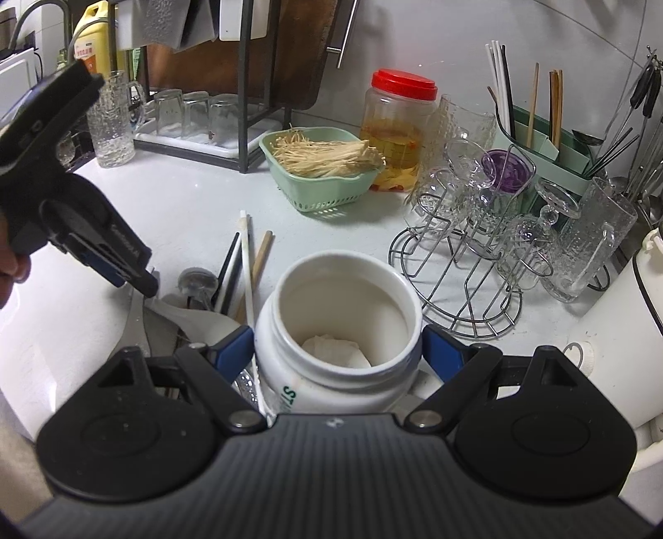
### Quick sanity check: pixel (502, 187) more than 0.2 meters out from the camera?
Yes.

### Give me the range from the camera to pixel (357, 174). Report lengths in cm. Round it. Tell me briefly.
The range from the camera to pixel (357, 174) is 33 centimeters.

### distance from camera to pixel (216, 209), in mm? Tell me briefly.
In this image, the depth of pixel (216, 209) is roughly 356 millimeters.

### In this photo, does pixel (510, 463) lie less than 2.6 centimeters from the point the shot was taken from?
No.

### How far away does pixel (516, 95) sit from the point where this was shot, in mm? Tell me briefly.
Pixel (516, 95) sits 362 millimeters from the camera.

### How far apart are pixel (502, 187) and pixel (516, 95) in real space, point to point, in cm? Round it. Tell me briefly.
The vector from pixel (502, 187) to pixel (516, 95) has a length of 23 centimeters.

